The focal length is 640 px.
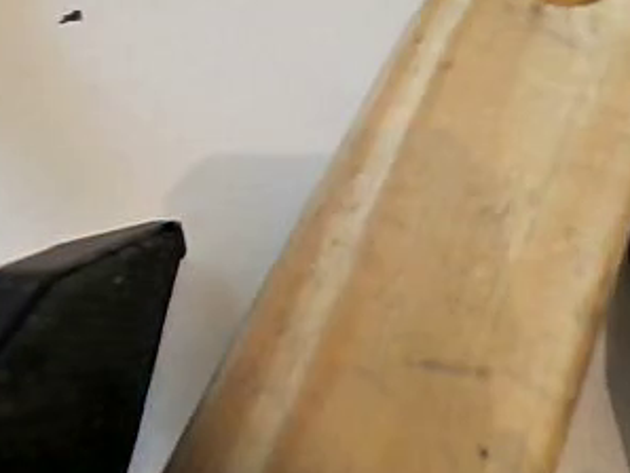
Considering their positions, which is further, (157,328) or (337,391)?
(157,328)

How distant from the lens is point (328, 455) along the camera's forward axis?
71mm

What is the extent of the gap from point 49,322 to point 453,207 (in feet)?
0.151

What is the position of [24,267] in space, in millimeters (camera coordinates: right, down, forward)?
(-32, 3, 79)

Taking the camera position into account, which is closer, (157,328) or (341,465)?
(341,465)

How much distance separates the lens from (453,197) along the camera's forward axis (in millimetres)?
79

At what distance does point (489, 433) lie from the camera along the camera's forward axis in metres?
0.068

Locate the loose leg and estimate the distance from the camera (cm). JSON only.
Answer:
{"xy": [504, 184], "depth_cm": 7.9}

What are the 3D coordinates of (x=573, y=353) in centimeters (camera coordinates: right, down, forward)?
(2.9, 1.3, 7.0)

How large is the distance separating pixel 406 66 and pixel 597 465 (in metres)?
0.062

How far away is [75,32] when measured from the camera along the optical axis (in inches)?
5.62

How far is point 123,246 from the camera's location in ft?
0.295

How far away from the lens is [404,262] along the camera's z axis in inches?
3.04

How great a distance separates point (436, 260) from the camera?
77mm

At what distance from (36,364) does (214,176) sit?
54mm

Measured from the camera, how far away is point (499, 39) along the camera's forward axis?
8.5 centimetres
